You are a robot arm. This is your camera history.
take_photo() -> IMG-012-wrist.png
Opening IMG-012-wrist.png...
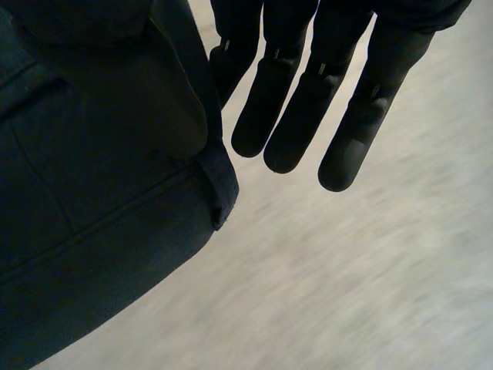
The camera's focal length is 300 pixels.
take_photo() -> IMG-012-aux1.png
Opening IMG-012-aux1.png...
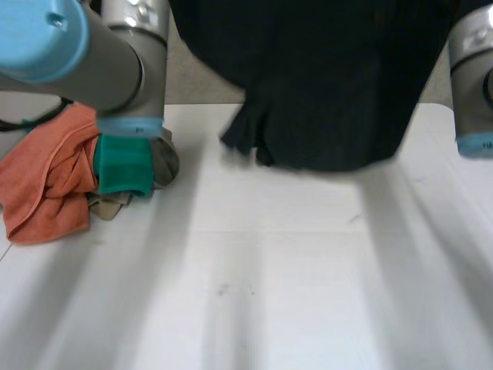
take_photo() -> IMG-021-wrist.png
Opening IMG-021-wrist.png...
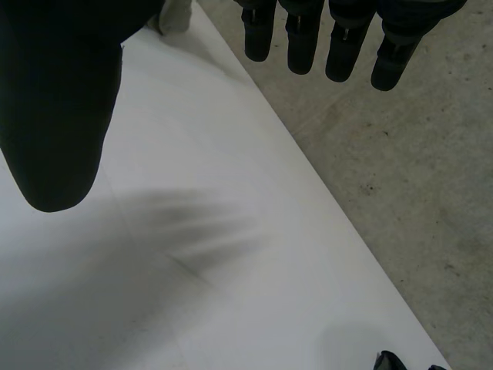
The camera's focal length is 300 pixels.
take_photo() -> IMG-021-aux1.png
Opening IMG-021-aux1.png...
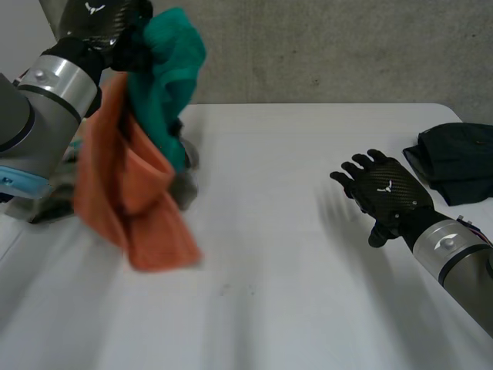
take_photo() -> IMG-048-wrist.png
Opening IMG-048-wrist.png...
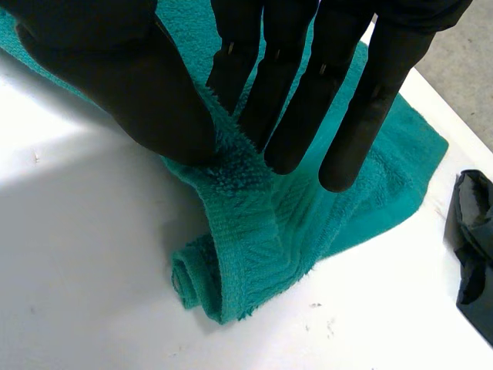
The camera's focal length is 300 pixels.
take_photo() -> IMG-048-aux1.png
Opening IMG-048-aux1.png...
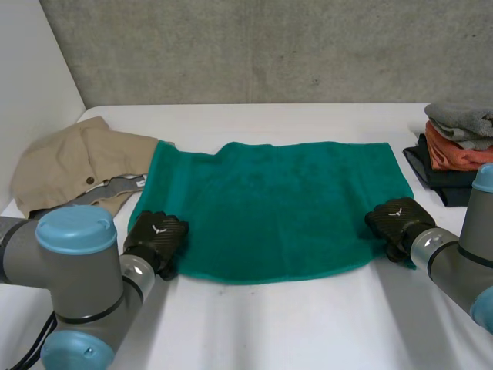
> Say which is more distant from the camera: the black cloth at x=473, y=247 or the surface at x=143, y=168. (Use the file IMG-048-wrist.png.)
black cloth at x=473, y=247
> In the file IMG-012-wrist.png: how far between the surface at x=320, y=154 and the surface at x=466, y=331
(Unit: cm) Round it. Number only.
52
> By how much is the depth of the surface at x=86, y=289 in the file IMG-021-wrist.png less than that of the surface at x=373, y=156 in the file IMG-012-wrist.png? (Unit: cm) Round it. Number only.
51
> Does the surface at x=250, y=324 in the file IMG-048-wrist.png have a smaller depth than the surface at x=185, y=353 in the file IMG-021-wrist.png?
yes
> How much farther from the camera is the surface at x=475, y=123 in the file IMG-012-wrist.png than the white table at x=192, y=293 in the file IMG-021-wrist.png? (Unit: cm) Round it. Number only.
56
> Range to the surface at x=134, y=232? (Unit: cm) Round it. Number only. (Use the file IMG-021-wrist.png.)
22
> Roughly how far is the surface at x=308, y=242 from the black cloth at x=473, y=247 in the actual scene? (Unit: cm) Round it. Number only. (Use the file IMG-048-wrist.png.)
17
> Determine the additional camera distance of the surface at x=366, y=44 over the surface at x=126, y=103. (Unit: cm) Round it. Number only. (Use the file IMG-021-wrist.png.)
33
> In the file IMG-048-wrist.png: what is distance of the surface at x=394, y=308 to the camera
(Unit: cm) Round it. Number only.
17
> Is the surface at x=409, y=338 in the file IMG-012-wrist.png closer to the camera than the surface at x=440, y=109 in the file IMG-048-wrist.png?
no
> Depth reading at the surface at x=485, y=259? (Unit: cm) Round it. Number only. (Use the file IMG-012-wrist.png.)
73
